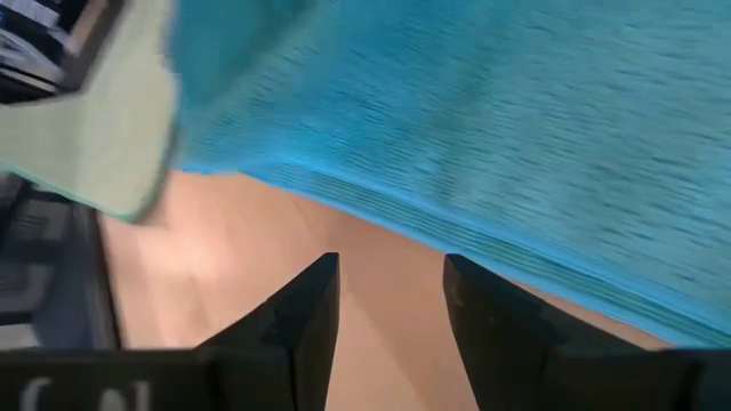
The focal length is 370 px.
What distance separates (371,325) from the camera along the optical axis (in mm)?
168

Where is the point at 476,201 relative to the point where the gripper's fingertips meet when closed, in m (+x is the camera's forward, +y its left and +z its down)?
(0.038, -0.034, -0.020)

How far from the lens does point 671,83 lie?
12.6 cm

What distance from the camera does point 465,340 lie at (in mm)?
90

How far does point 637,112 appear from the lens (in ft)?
0.423

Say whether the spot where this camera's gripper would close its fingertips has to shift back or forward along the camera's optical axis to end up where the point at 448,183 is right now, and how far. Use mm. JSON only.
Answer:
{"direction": "forward", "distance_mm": 45}

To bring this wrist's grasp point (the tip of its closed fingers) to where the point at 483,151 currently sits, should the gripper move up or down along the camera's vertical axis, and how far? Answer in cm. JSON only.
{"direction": "up", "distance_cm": 4.1}

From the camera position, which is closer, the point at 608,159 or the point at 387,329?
the point at 608,159

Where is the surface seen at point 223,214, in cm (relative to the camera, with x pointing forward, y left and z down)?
(25.1, 9.5, 0.6)

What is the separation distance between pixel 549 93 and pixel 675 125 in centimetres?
4.2

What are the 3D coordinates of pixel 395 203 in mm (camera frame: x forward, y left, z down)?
(166, -14, -1)

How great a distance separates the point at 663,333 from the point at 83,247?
1.445 feet

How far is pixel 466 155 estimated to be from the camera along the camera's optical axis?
0.155 metres

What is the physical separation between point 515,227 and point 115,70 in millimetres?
447

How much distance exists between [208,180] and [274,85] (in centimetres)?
8.5

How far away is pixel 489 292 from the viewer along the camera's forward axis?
0.078m

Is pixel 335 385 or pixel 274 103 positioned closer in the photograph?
pixel 335 385

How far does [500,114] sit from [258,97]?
0.164 metres

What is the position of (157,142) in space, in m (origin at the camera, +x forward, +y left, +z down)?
(0.314, 0.176, -0.054)

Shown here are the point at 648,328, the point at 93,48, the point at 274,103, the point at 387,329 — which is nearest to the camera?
the point at 648,328

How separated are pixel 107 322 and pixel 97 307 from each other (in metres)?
0.022

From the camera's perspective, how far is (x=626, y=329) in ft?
0.382

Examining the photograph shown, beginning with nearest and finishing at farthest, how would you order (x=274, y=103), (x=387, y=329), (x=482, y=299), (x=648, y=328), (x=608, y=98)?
(x=482, y=299), (x=648, y=328), (x=608, y=98), (x=387, y=329), (x=274, y=103)

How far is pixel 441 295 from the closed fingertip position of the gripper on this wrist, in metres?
0.052

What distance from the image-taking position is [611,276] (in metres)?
0.121

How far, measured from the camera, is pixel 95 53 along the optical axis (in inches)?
17.36

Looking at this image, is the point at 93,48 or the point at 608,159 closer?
the point at 608,159
